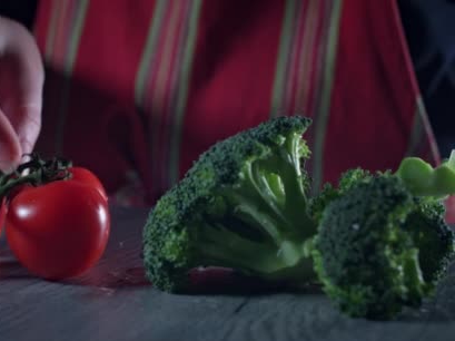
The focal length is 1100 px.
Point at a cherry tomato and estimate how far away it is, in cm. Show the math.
Location: (59, 225)
Edges: (19, 260), (102, 188)
Span in pixels = sqrt((102 - 19)**2 + (260 - 188)**2) = 110 px
Real span ~ 4.9 cm
Depth = focal length * real span / span in pixels = 1100 * 4.9 / 110 = 49.0 cm
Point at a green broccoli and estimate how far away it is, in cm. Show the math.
Location: (237, 210)
Edges: (150, 279), (308, 154)
Span in pixels = sqrt((308 - 150)**2 + (279 - 154)**2) = 201 px
Real span ~ 8.7 cm
Depth = focal length * real span / span in pixels = 1100 * 8.7 / 201 = 47.6 cm
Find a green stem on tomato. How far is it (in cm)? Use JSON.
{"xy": [1, 184], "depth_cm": 50.4}
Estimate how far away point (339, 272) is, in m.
0.435
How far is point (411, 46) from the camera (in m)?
0.650
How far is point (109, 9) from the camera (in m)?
0.708
